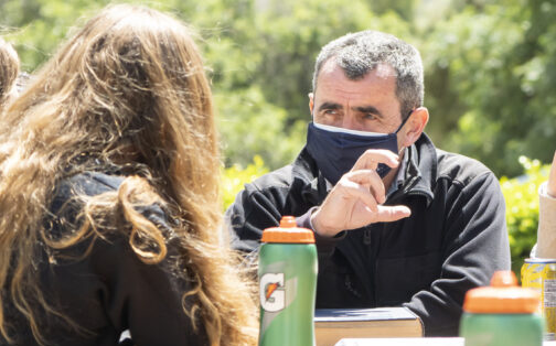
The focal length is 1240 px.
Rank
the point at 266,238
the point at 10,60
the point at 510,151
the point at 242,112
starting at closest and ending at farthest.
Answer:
the point at 266,238 < the point at 10,60 < the point at 510,151 < the point at 242,112

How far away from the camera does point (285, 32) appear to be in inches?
959

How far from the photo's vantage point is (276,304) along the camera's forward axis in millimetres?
2710

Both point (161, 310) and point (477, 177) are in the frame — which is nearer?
point (161, 310)

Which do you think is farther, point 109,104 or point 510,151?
point 510,151

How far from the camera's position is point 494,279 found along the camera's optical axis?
1.79 m

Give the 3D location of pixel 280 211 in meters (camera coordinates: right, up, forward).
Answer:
(0.01, -0.13, 4.21)

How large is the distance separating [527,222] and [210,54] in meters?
14.2

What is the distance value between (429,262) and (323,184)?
453 millimetres

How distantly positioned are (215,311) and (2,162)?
579mm

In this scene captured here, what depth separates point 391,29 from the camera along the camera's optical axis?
25.5 meters

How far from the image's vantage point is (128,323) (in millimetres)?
2822

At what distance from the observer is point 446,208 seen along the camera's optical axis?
412 cm

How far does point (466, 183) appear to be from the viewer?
4.13 m

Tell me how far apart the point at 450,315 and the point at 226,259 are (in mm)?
1145

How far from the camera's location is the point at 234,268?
298 cm

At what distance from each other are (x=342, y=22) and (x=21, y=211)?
2306cm

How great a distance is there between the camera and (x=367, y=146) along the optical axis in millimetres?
4117

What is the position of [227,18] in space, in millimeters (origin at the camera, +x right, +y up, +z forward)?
(-948, 2936, 23520)

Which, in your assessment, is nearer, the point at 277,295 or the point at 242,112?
the point at 277,295

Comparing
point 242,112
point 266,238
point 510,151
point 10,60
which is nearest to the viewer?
point 266,238

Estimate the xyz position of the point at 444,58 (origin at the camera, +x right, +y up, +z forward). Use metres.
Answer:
(2.61, 1.80, 19.36)

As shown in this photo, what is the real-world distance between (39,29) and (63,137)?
19099mm
